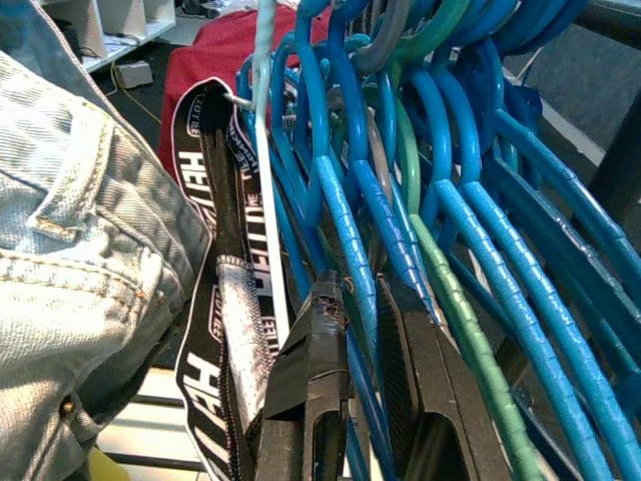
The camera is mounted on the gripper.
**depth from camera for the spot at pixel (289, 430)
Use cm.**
That's 6.4 cm.

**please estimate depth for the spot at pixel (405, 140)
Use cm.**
It's roughly 13.6 cm from the lens.

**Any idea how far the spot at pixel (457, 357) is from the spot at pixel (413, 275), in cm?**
Around 3.4 cm, point to point.

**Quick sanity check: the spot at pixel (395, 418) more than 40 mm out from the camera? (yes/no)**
yes

